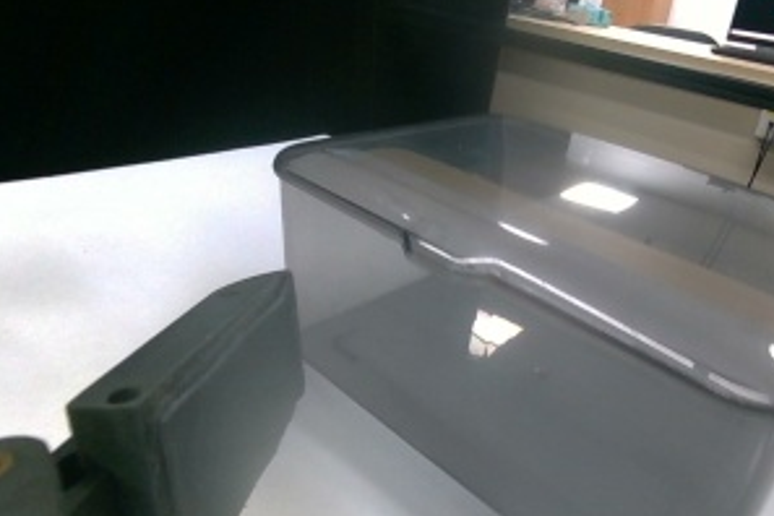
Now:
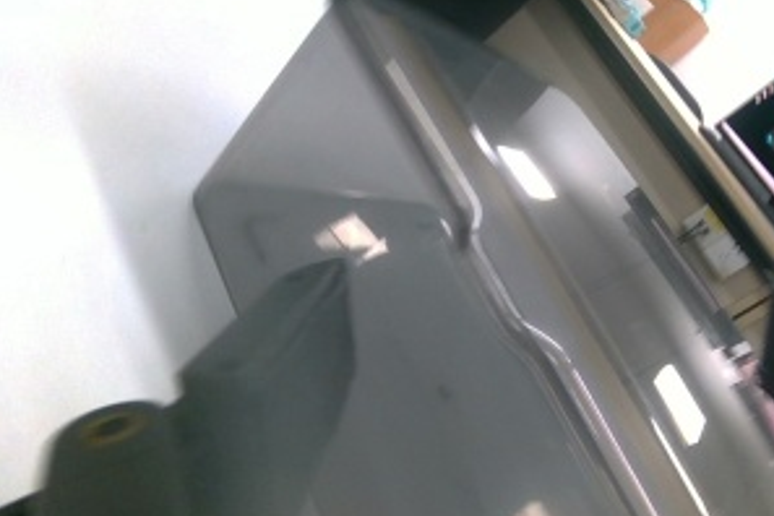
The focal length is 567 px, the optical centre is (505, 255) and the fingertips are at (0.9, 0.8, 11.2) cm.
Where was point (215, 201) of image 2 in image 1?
[306, 341]
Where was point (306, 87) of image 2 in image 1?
[305, 231]
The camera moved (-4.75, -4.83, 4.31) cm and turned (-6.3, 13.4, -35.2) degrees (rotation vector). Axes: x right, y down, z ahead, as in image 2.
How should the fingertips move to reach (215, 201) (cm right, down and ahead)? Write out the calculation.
Match in image 1: (306, 341)
Lens distortion: small
Corrected for the turn = (306, 341) rotated by (6.3, -13.4, 35.2) degrees = (152, 99)
Parallax in y = 99 - 201 = -102 px
Pixels from centre = 99 - 255 = -156 px
Depth = (focal length * move down - pixels from centre * move ahead) / parallax = (567 * (-4.83) - (-156) * 4.31) / (-102) = (-2738.61 - (-672.36)) / (-102) = -2066.25 / (-102) = 20.3 cm
Right of the camera = (x - centre x) * depth / focal length = (215 - 505) * 20.3 / 567 = -10.4 cm
Down from the camera = (y - centre y) * depth / focal length = (201 - 255) * 20.3 / 567 = -1.9 cm
Offset = (right, down, depth) - fingertips = (-10.4, -1.9, 20.3) - (0.9, 0.8, 11.2) = (-11.3, -2.7, 9.1) cm
If I closed now, would that point be between the fingertips? no
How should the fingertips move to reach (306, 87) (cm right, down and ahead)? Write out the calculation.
Match in image 1: (305, 231)
Lens distortion: small
Corrected for the turn = (305, 231) rotated by (6.3, -13.4, 35.2) degrees = (222, -5)
Parallax in y = -5 - 87 = -92 px
Pixels from centre = -5 - 255 = -260 px
Depth = (focal length * move down - pixels from centre * move ahead) / parallax = (567 * (-4.83) - (-260) * 4.31) / (-92) = (-2738.61 - (-1120.6)) / (-92) = -1618.01 / (-92) = 17.6 cm
Right of the camera = (x - centre x) * depth / focal length = (306 - 505) * 17.6 / 567 = -6.2 cm
Down from the camera = (y - centre y) * depth / focal length = (87 - 255) * 17.6 / 567 = -5.2 cm
Offset = (right, down, depth) - fingertips = (-6.2, -5.2, 17.6) - (0.9, 0.8, 11.2) = (-7.1, -6.0, 6.4) cm
If I closed now, would that point be between the fingertips? no
